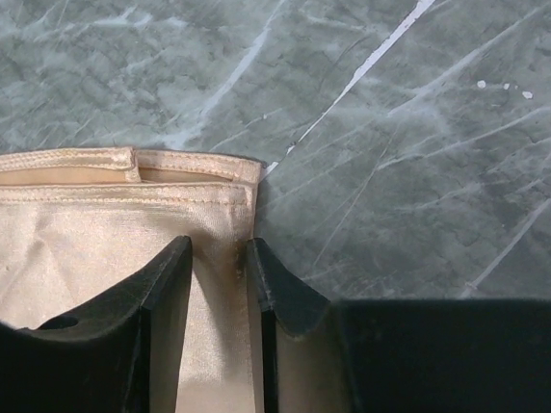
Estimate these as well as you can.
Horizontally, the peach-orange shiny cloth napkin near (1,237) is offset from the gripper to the left.
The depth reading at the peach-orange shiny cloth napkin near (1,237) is 19 cm.
